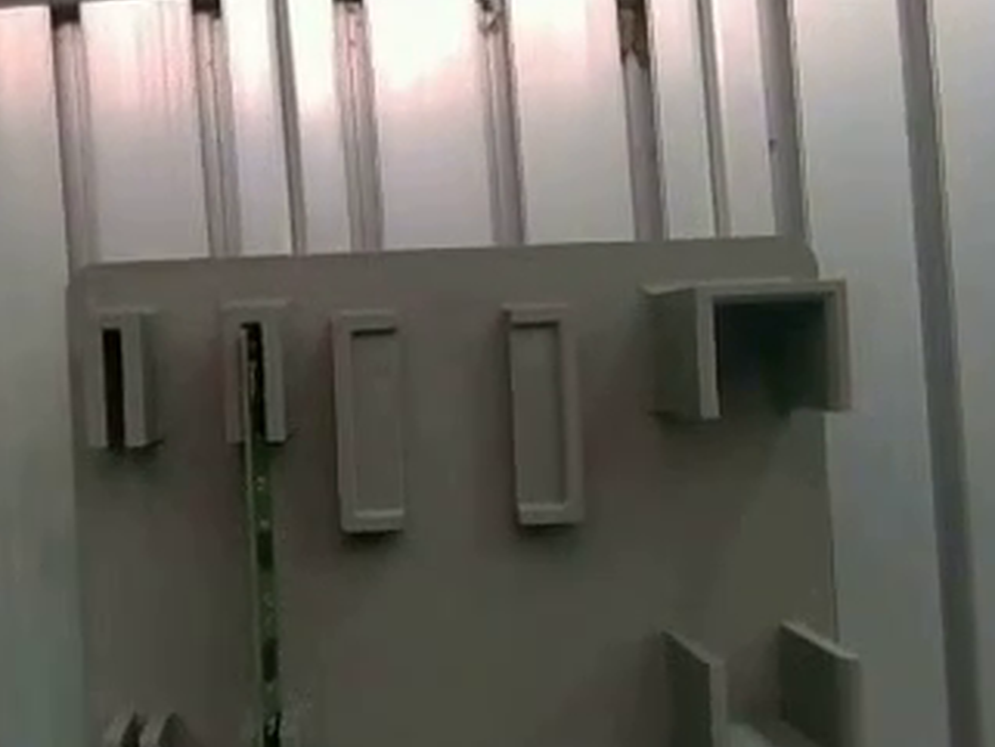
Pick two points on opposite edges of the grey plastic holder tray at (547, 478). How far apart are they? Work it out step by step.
True size ≈ 20.4 cm
Edge pixels: (87, 655), (831, 625)
Apparent size = √((831 − 87)² + (655 − 625)²) = 745 px
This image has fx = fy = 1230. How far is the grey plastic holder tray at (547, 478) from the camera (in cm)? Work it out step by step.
Depth = focal length × true size ÷ apparent size = 1230 × 20.4 ÷ 745 = 33.7 cm
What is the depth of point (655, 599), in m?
0.337
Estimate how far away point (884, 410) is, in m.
0.343
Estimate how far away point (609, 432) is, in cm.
33.6
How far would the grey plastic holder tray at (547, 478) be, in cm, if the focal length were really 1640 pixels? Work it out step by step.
Depth = focal length × true size ÷ apparent size = 1640 × 20.4 ÷ 745 = 44.9 cm
